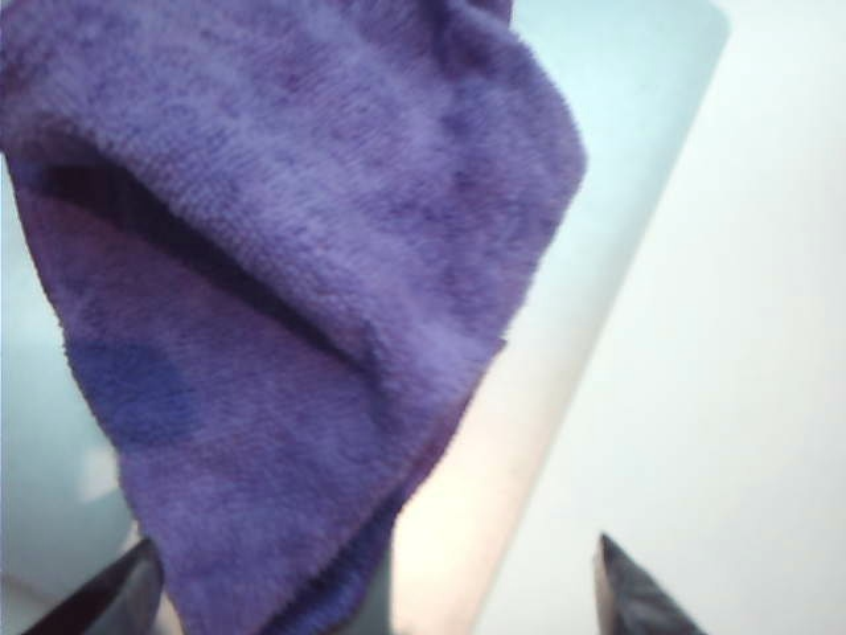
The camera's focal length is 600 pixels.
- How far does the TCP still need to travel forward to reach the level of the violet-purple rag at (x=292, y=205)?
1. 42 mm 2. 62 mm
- 2
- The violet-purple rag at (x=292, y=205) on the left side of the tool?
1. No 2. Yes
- 2
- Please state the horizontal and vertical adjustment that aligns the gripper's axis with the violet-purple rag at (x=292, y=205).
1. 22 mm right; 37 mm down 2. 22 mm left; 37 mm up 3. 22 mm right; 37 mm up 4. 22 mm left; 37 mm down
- 2
